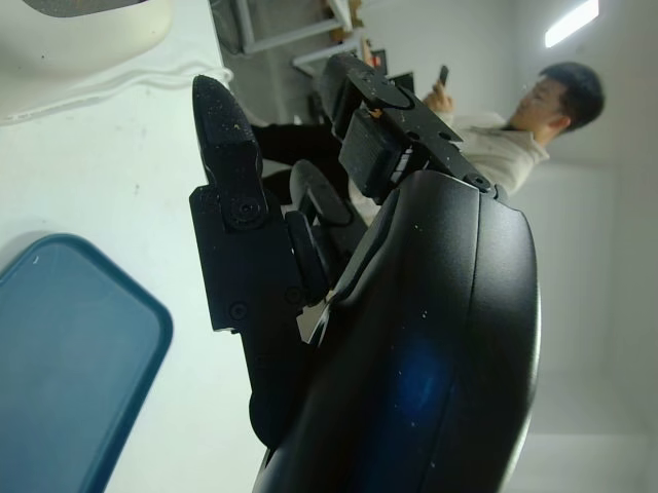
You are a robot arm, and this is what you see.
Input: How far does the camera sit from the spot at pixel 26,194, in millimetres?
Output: About 229 millimetres from the camera.
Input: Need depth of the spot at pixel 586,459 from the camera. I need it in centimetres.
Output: Looks like 257 centimetres.
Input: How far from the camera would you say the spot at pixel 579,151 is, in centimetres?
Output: About 272 centimetres from the camera.
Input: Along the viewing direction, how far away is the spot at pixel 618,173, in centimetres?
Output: It's about 249 centimetres away.
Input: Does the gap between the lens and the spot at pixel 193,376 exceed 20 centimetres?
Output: Yes
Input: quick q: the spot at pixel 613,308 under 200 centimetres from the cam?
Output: No
